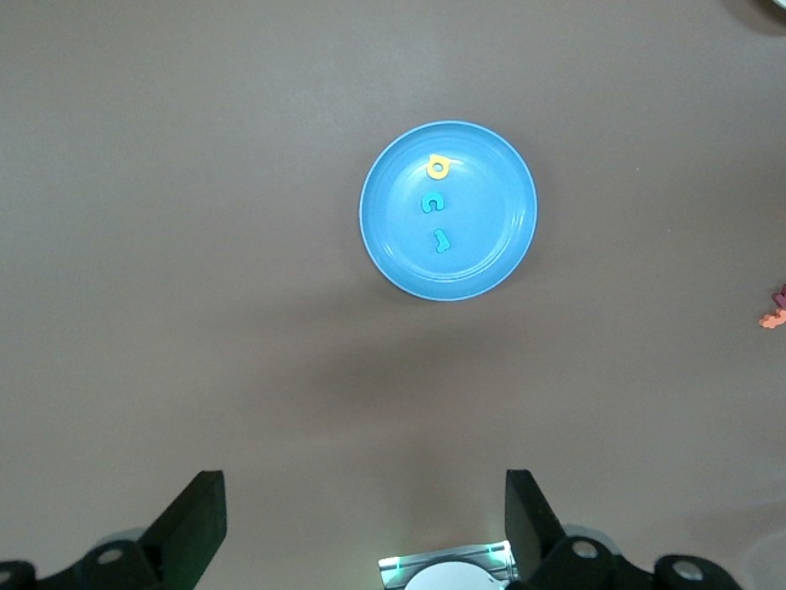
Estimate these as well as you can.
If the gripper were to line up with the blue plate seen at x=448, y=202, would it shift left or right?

Right, as far as I can tell.

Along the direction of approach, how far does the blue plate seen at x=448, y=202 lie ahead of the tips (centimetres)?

39.2 centimetres or so.

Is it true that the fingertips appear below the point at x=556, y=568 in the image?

No.

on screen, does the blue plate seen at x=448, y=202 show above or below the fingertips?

In the image, the blue plate seen at x=448, y=202 is above the fingertips.

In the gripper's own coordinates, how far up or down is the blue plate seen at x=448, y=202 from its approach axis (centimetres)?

Move the gripper 14.0 centimetres up.

